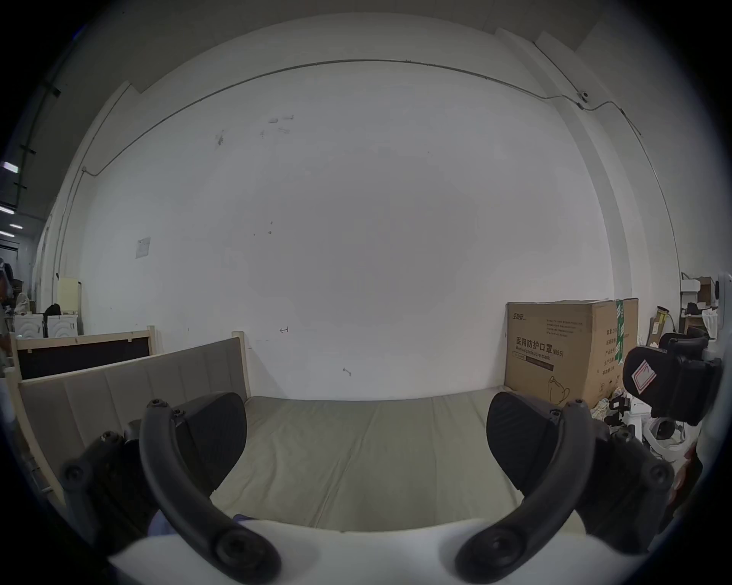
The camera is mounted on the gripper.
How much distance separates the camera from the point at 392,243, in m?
I'd say 1.111 metres.

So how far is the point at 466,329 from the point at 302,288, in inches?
My estimate is 35.6 inches.

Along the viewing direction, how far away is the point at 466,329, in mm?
Looks like 1089 millimetres.

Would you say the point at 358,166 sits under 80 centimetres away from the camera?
nope

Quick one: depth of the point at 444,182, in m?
The camera is 1.121 metres from the point at 444,182.

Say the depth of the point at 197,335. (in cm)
The depth is 110.4 centimetres.

